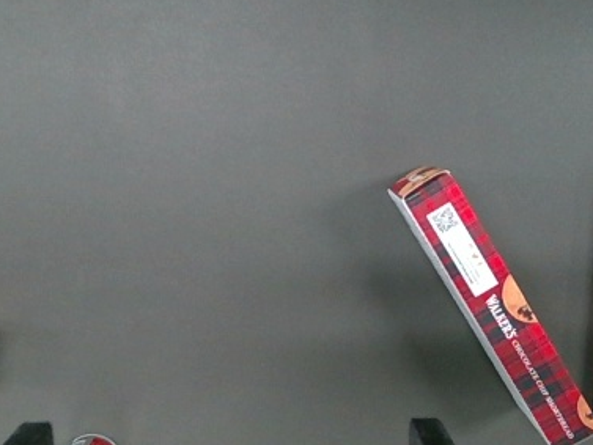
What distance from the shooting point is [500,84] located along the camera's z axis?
0.519 m

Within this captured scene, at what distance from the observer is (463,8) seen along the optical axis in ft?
1.671

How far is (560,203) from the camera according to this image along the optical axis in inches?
21.05

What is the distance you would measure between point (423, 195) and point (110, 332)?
0.299 m

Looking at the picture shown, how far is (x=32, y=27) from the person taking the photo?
50.1 centimetres

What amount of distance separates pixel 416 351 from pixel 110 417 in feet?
0.934

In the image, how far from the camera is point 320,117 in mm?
518

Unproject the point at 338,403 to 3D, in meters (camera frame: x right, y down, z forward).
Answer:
(0.038, 0.165, 0.557)

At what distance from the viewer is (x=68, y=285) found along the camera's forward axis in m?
0.533

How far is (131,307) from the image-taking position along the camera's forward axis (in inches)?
21.17

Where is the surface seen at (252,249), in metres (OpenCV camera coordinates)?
(-0.039, 0.024, 0.535)

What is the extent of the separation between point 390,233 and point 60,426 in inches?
13.72

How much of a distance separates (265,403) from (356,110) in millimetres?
273

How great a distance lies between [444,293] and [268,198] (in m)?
0.176

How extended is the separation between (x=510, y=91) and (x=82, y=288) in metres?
0.407

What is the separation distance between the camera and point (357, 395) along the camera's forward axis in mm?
556

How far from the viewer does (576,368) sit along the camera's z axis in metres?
0.556

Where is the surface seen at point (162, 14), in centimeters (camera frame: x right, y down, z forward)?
(-11.1, -17.3, 50.3)
